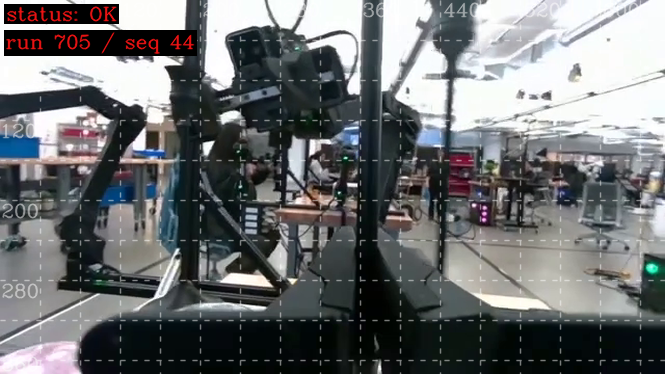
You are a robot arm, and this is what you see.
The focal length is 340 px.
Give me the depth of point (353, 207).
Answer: 200 centimetres.
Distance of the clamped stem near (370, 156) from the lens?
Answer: 9 centimetres.
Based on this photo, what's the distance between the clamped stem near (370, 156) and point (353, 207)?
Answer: 192 centimetres.
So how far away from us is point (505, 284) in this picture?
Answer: 322 centimetres.
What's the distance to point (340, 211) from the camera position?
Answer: 193 centimetres.
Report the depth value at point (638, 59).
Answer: 410 centimetres.
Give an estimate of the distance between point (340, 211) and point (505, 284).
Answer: 223 centimetres.
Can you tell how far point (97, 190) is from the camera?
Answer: 71 centimetres.
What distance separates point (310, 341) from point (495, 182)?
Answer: 594 centimetres.
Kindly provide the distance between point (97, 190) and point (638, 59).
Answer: 567 centimetres.
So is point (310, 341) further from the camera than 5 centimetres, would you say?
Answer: No.
